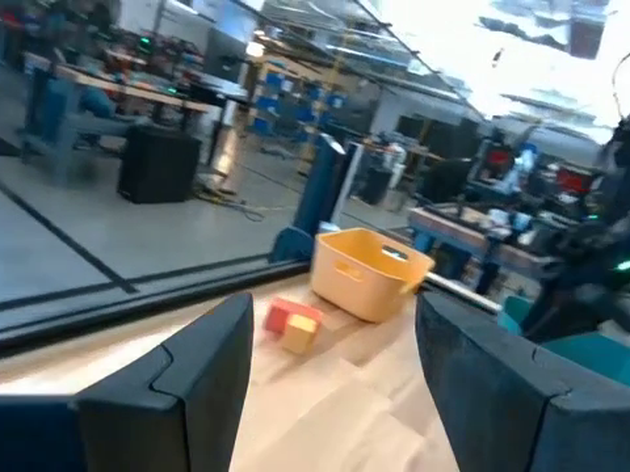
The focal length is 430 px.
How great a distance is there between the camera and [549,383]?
6.3 centimetres

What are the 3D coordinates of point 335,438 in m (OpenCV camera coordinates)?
(0.017, 0.172, 0.358)

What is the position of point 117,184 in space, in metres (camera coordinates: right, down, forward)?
(-1.702, -0.446, 3.592)

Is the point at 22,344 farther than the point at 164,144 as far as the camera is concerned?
No

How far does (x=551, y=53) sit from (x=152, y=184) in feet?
12.967

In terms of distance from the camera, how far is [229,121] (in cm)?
490.1

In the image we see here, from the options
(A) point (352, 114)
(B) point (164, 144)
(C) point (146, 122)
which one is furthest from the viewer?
(A) point (352, 114)

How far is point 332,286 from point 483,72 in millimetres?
4616

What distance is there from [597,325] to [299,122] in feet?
15.994

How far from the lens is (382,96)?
491.4 cm

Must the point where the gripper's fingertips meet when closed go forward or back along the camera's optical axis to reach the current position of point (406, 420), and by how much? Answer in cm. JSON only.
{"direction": "forward", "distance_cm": 30.5}

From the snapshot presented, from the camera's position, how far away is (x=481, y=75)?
14.805 ft

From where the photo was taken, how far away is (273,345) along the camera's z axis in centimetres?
46.3

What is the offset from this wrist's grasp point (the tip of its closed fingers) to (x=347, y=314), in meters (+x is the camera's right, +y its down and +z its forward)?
(0.038, 0.090, 0.493)

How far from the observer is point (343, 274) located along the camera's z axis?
0.593 meters

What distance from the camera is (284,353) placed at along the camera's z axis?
455 millimetres

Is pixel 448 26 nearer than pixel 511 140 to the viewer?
No

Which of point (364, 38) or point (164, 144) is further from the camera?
point (364, 38)

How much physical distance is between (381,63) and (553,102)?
71.56 inches

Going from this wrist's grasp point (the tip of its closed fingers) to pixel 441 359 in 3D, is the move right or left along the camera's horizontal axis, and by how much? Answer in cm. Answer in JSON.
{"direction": "right", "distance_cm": 2.1}

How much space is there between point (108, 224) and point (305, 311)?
8.789ft

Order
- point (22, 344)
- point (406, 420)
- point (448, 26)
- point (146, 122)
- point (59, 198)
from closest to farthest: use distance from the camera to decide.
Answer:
1. point (22, 344)
2. point (406, 420)
3. point (59, 198)
4. point (146, 122)
5. point (448, 26)

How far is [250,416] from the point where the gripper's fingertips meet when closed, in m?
0.278

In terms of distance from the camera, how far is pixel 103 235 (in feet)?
8.589

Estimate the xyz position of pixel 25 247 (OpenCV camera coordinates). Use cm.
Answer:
(-153.7, 5.9, 218.5)

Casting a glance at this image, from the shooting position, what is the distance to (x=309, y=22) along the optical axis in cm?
482.9
